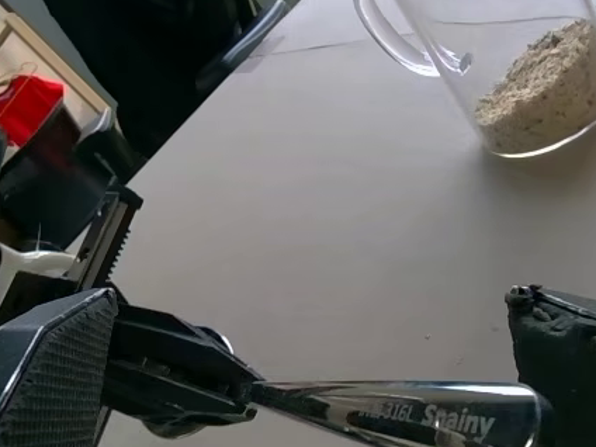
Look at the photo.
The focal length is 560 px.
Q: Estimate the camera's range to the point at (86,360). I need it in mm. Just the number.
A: 83
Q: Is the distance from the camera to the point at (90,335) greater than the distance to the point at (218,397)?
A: No
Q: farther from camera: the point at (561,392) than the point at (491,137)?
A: No
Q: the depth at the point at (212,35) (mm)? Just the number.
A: 1025
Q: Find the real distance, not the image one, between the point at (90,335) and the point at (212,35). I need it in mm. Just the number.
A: 1011
